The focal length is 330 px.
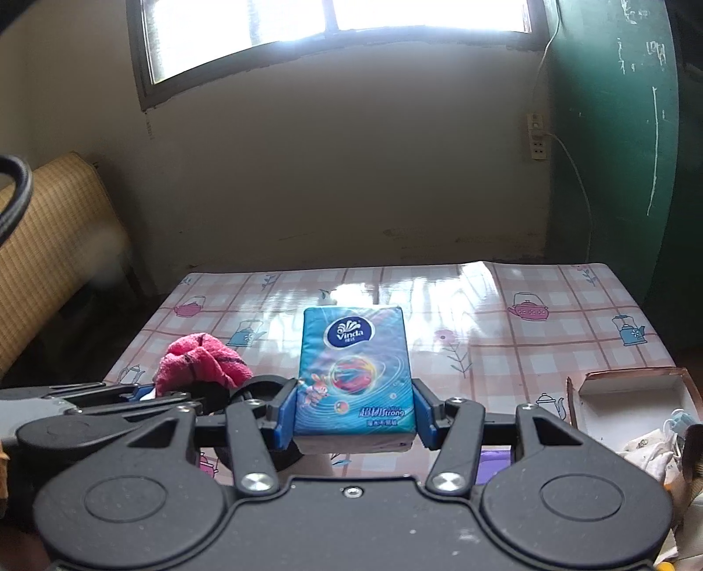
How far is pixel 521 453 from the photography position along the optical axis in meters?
0.07

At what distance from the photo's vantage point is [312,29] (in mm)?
705

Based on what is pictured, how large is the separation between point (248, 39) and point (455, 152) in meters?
0.76

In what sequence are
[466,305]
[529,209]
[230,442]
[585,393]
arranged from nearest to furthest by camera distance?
[230,442] < [585,393] < [466,305] < [529,209]

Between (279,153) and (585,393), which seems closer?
(585,393)

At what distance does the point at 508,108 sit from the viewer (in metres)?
0.78

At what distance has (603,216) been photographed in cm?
64.4

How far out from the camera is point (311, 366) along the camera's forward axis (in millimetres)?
124

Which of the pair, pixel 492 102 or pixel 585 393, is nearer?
pixel 585 393

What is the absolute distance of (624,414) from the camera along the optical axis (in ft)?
0.81

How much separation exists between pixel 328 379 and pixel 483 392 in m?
0.26

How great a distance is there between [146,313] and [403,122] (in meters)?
1.22

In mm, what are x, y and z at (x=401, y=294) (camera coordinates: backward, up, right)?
(-479, 22, 70)

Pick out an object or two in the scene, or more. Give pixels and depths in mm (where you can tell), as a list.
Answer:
- bright window (338,39)
- open cardboard box (633,395)
- blue Vinda tissue pack (356,374): 121 mm
- green door (615,131)

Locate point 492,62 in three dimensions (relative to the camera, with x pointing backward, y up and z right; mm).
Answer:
(-701, 733, 412)

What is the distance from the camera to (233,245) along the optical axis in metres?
1.11

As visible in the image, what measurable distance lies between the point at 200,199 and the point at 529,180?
111.7 centimetres

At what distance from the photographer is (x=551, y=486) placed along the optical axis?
1.92 inches
